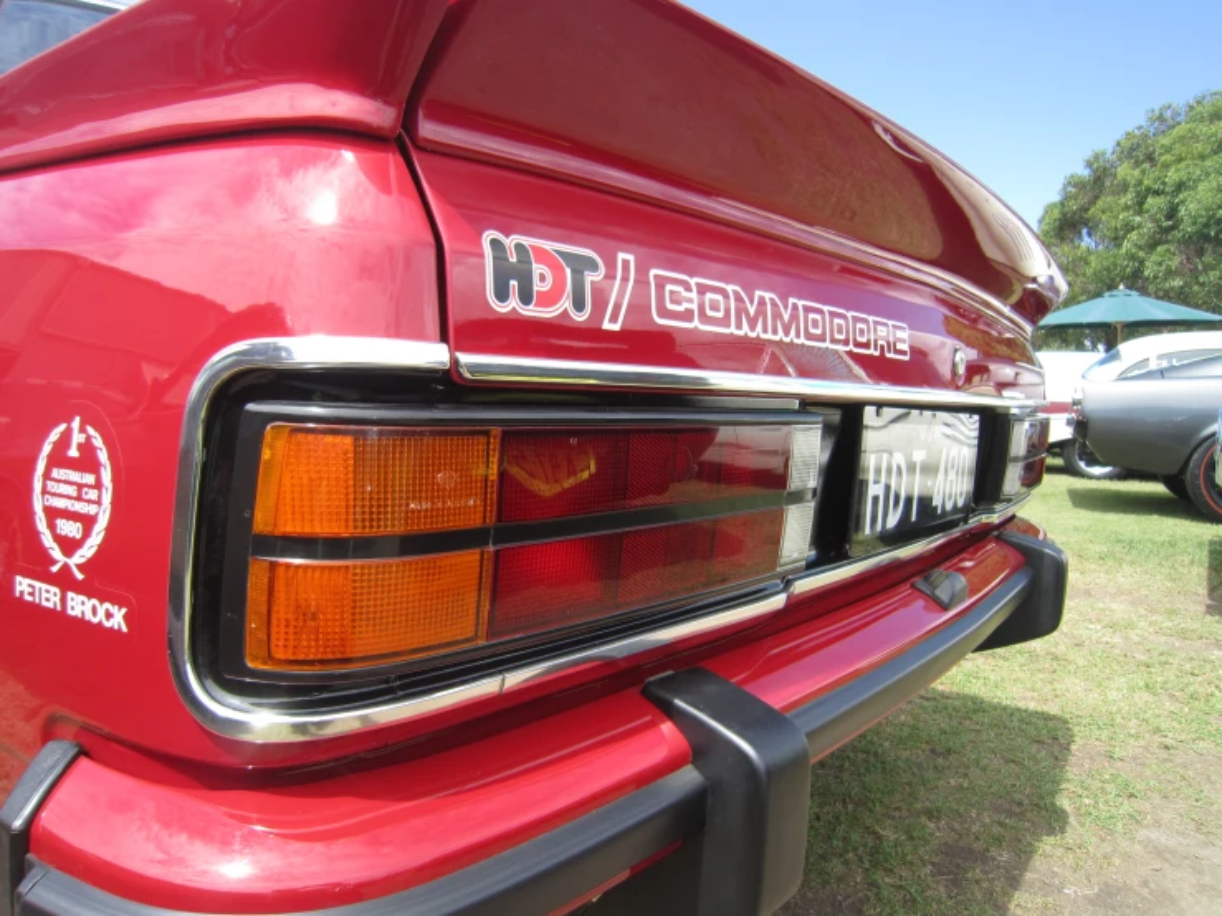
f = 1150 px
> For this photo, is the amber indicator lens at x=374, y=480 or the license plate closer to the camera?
the amber indicator lens
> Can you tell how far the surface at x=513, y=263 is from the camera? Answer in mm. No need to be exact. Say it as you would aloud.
eight hundred two millimetres
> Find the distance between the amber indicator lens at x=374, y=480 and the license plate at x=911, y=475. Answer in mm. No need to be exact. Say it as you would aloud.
seven hundred eighty-one millimetres
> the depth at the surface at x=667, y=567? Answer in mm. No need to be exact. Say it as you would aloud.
nine hundred forty millimetres
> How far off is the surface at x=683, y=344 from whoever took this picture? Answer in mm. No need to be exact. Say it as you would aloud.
nine hundred twenty-two millimetres
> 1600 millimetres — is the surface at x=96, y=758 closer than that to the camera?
yes
